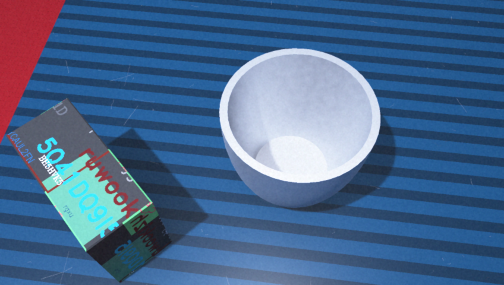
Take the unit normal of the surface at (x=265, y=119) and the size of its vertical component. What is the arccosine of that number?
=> Approx. 71 deg
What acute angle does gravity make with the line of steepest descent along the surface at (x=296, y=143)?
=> Approx. 90 deg
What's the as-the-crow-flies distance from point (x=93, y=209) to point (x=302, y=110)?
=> Approx. 16.6 cm
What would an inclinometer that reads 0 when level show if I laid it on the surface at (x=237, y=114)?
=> Approx. 82 deg
